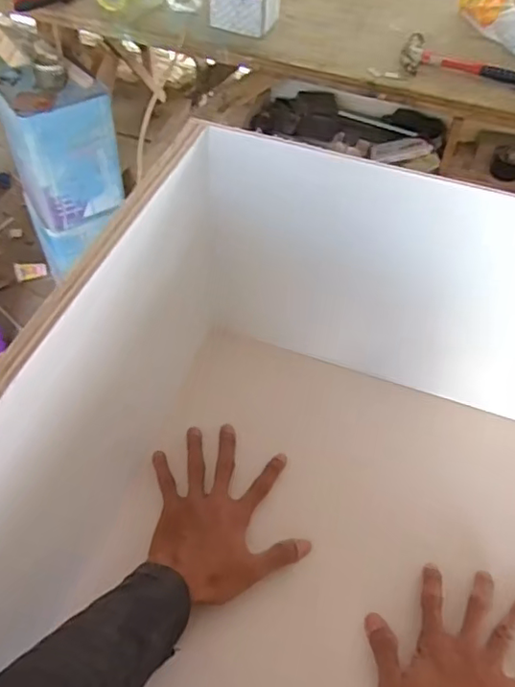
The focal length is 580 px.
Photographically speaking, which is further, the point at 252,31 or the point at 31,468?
the point at 252,31

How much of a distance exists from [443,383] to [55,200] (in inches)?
46.26

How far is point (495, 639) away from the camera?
0.499 m

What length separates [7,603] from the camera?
0.420 metres

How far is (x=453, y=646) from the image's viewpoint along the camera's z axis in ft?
1.562

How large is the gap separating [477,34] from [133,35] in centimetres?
76.5

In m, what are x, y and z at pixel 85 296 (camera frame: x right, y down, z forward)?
(-0.118, -0.032, 0.401)

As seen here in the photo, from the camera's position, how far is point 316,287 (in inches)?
26.36

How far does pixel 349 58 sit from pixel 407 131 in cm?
21.3

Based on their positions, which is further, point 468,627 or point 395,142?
point 395,142

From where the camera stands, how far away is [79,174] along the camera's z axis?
1.496 meters

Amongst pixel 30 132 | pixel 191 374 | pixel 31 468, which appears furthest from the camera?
pixel 30 132

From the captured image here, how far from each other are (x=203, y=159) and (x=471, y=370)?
38.1 centimetres

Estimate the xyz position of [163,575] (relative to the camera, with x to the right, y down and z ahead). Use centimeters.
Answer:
(-7.7, 19.0, 46.5)

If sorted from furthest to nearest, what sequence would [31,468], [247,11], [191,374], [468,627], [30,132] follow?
[30,132] → [247,11] → [191,374] → [468,627] → [31,468]

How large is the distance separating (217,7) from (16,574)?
1.221 metres

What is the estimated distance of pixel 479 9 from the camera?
4.388 ft

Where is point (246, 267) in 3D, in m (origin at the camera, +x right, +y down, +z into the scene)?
(-0.012, -0.082, 0.639)

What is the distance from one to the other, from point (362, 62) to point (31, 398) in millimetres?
1127

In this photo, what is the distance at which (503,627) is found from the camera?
0.504 metres

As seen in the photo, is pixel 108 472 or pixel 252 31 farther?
pixel 252 31

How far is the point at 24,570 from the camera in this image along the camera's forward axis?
0.432 m

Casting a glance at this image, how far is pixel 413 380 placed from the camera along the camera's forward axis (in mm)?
692
